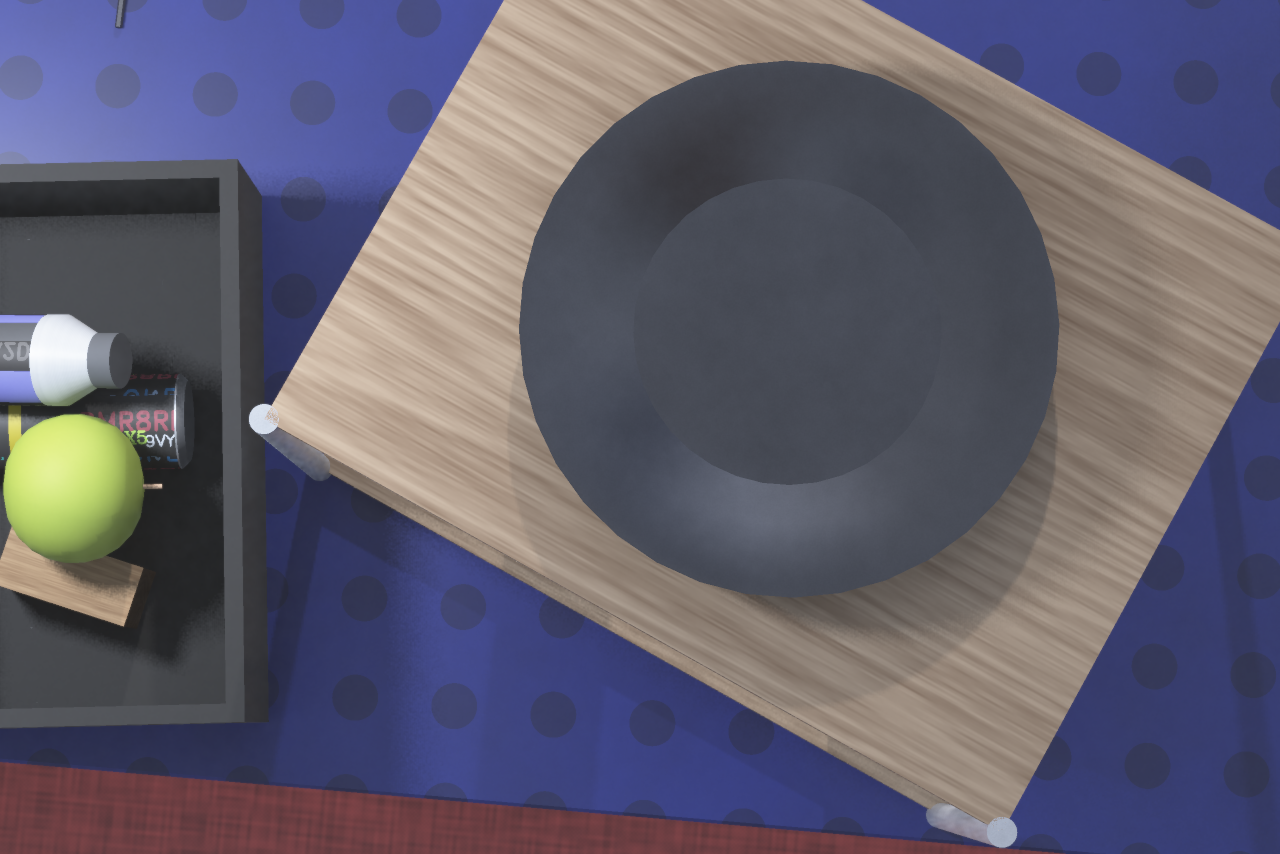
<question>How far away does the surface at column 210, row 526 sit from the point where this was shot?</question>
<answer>Its depth is about 6.0 feet.</answer>
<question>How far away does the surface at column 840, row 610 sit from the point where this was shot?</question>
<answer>Its depth is about 5.0 feet.</answer>
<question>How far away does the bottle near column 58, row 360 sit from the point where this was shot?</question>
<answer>Its depth is about 5.7 feet.</answer>
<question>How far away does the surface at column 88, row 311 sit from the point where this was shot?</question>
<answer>Its depth is about 6.0 feet.</answer>
